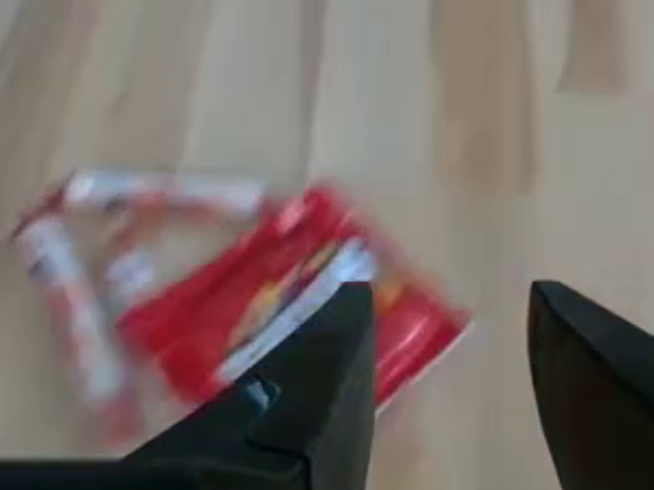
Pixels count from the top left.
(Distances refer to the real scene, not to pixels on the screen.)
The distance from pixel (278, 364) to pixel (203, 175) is 179mm.
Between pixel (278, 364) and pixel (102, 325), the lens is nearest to pixel (278, 364).
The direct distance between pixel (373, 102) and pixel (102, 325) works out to 124mm.
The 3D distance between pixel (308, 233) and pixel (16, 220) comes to 96mm.
